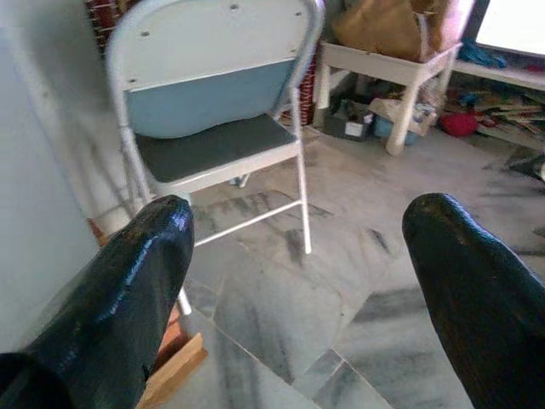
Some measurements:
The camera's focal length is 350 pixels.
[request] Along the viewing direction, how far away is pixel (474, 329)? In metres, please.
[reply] Approximately 0.070 metres.
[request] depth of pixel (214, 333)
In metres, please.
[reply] Somewhere near 0.883 metres.
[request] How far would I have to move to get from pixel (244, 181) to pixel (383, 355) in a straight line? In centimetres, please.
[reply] Around 78.7 centimetres, point to point.
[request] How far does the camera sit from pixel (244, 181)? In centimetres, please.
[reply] 135.8 centimetres from the camera.
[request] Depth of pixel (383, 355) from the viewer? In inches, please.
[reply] 33.2 inches or so.
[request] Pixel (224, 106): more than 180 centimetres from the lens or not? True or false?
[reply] false
